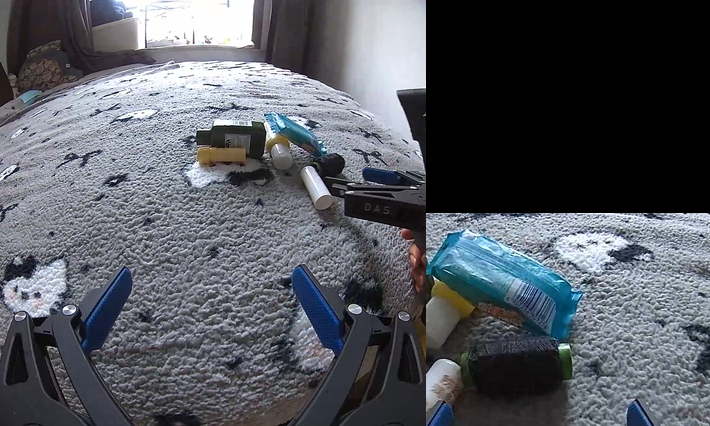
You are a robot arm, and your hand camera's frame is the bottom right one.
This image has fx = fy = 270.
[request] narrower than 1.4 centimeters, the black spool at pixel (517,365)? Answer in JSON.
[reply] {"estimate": false}
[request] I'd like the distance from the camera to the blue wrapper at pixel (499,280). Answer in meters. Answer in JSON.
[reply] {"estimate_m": 0.148}
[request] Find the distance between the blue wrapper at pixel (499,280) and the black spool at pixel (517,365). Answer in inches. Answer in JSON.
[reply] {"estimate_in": 2.1}
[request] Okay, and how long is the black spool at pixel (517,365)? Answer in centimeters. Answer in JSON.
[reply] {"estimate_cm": 5.3}
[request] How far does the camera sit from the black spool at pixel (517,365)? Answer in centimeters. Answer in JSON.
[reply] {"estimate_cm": 12.4}
